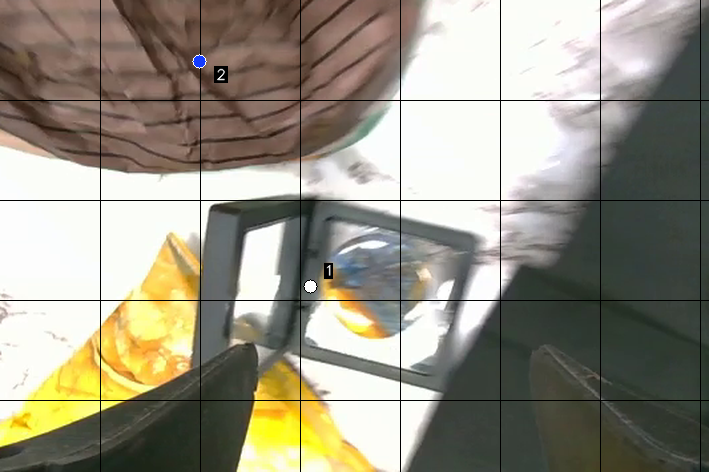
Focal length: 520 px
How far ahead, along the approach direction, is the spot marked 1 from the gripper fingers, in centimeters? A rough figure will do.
Approx. 6 centimeters
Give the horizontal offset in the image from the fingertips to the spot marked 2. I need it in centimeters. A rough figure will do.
3 centimeters left
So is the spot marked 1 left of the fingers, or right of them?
Left
